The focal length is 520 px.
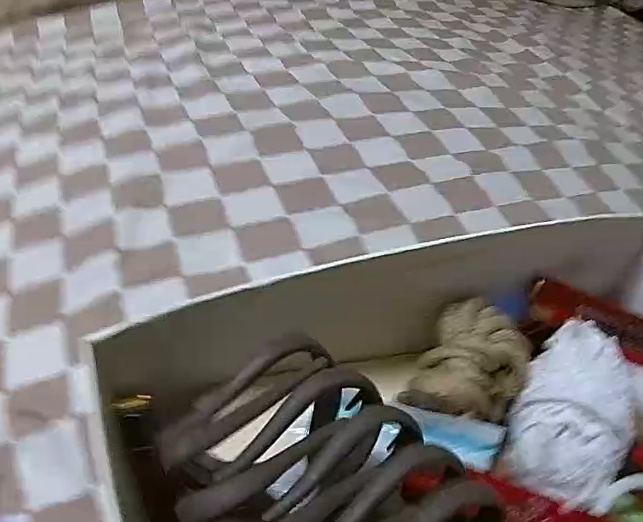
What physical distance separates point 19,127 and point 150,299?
287 millimetres

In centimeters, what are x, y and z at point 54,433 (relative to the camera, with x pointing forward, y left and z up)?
(22.7, 13.6, -7.6)

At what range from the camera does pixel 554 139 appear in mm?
490

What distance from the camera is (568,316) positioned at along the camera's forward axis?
0.705 feet

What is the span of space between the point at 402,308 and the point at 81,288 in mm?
208

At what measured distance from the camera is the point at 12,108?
1.533 ft

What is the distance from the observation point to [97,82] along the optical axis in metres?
0.50

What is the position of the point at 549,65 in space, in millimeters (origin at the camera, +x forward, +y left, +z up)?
(645, -296, 289)

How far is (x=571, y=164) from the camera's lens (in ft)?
1.50

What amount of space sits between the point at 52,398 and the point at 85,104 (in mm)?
328

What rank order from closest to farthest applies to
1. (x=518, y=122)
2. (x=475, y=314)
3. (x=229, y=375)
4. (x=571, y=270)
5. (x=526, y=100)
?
1. (x=229, y=375)
2. (x=475, y=314)
3. (x=571, y=270)
4. (x=518, y=122)
5. (x=526, y=100)

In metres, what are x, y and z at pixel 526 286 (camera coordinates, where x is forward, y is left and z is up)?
(0.220, -0.090, -0.009)

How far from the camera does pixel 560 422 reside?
6.44 inches

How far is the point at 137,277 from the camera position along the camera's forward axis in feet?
1.02

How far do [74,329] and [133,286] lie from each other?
0.04 m

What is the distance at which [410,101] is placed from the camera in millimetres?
502

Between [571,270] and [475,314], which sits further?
[571,270]

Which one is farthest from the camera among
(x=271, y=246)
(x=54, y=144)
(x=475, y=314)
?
(x=54, y=144)

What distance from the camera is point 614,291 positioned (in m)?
0.25

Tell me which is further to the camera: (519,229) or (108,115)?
(108,115)

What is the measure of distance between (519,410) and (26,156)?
16.99 inches
